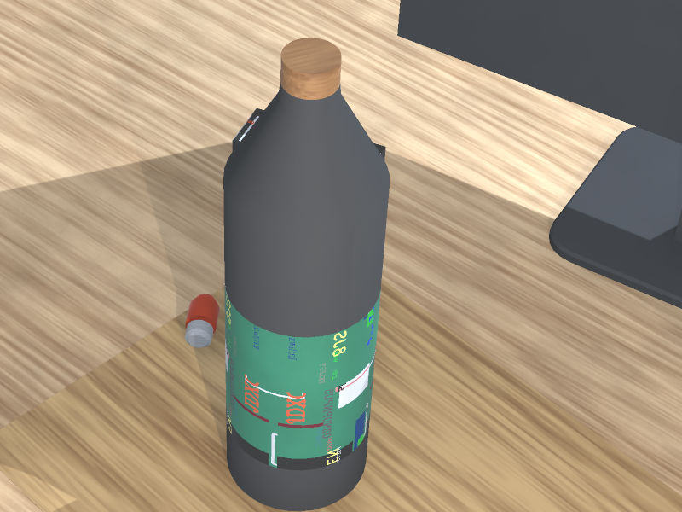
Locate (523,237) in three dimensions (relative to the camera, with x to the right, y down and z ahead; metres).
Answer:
(0.134, -0.013, 1.144)

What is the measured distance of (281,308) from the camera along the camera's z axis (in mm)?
837

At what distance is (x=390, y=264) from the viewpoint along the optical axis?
111.8cm

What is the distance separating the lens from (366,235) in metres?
0.816

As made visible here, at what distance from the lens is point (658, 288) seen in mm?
1098

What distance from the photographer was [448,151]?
3.975ft

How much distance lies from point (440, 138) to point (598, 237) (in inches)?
6.33

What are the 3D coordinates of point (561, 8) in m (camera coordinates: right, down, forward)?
(0.154, -0.173, 1.099)

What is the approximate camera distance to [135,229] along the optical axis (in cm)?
113.3

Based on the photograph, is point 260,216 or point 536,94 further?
point 536,94

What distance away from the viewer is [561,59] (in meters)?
1.125

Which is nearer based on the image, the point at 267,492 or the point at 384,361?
the point at 267,492

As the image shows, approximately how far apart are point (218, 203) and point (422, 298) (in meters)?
0.174

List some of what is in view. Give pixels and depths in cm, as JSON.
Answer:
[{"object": "plug", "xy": [201, 320], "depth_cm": 104.3}]

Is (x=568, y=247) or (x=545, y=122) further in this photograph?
(x=545, y=122)

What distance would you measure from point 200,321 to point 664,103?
0.359 meters

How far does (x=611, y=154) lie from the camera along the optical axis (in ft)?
3.942

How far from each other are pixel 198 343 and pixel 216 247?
10.3 cm
